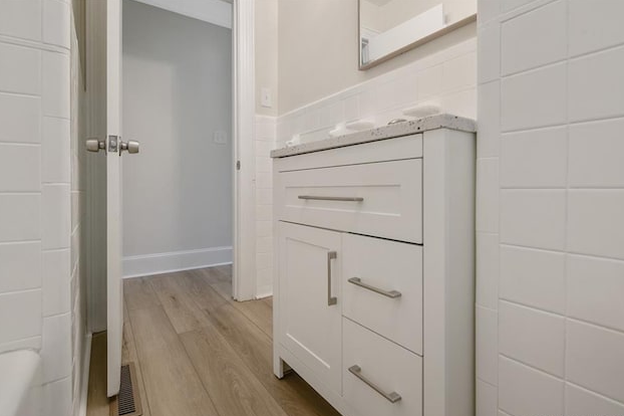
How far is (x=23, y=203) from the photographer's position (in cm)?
69

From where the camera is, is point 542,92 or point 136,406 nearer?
point 542,92

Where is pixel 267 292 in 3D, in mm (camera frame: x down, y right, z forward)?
(586, -307, 2197)

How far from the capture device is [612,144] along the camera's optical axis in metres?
0.53

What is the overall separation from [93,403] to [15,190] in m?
0.82

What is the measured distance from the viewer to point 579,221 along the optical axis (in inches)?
22.4

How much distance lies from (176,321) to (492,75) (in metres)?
1.81

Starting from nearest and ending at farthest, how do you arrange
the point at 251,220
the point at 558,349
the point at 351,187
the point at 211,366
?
the point at 558,349 → the point at 351,187 → the point at 211,366 → the point at 251,220

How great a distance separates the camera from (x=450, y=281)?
2.15ft

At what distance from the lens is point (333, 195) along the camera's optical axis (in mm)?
908

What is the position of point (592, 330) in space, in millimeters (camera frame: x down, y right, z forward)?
(216, 497, 560)

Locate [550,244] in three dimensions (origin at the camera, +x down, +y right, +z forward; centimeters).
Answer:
(7, 46, 61)

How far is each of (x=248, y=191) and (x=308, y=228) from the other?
3.85ft

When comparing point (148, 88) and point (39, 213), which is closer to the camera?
point (39, 213)

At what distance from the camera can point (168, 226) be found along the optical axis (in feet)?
9.43

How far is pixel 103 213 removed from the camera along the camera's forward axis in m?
1.60

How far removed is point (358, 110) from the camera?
1587 mm

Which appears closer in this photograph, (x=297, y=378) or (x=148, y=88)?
(x=297, y=378)

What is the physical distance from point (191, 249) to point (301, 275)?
2.23 meters

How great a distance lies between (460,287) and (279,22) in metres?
2.19

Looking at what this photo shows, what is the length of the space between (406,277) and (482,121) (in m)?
0.39

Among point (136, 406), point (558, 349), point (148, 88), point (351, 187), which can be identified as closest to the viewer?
point (558, 349)

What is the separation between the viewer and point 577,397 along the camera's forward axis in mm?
576
